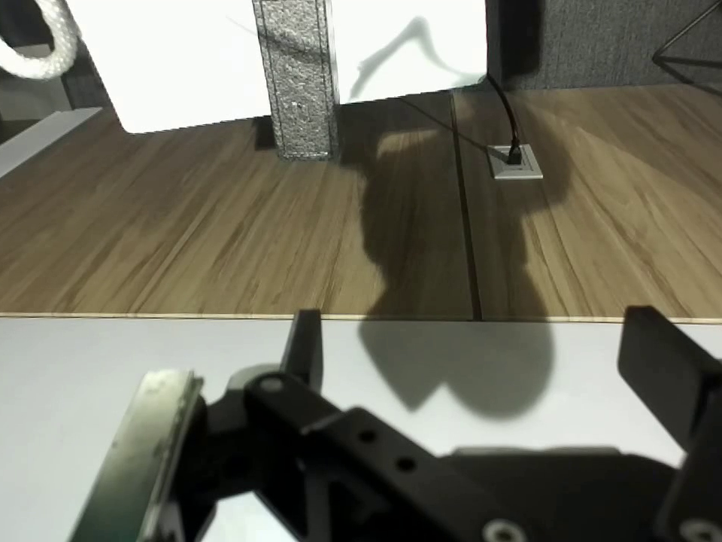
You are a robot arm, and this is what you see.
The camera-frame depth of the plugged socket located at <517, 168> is 98 centimetres.
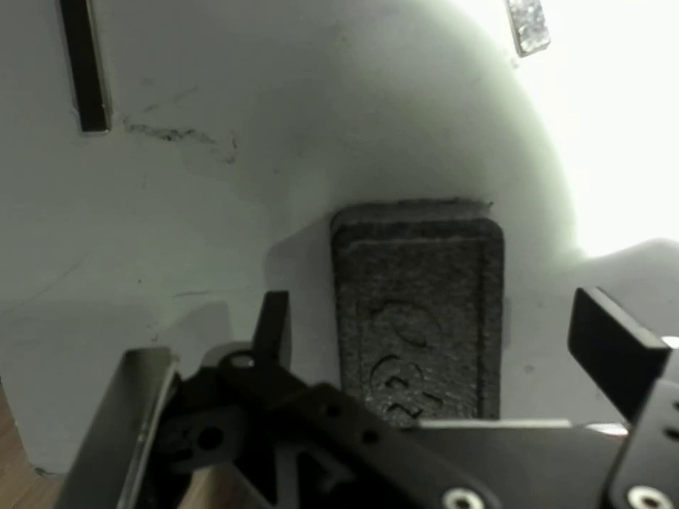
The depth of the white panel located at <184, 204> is 18 centimetres.
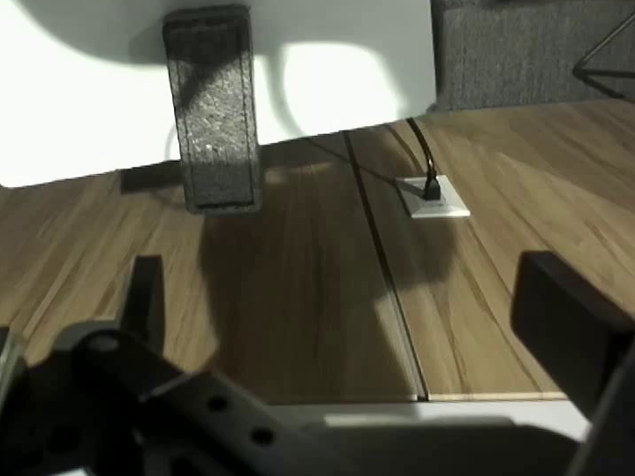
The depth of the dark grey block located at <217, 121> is 38 centimetres.
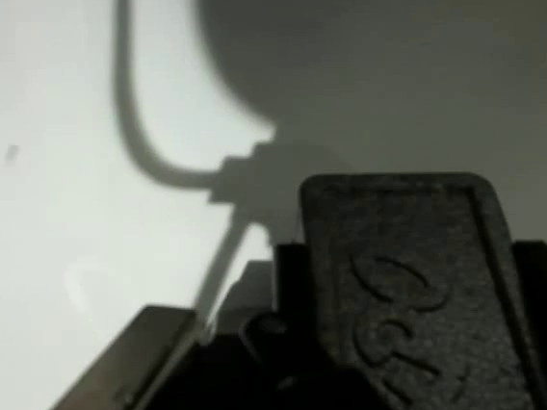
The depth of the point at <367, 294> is 15 centimetres.
